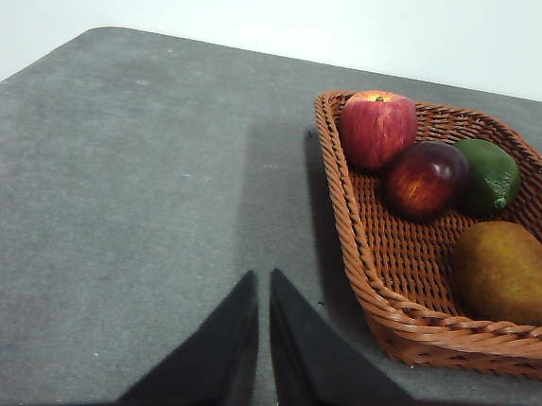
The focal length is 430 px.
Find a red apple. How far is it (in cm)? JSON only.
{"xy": [377, 124], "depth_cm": 36.6}
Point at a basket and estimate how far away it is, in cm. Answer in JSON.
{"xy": [399, 271], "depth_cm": 29.6}
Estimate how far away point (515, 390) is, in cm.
24.2
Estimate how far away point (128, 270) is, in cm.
27.0
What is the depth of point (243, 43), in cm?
70.0
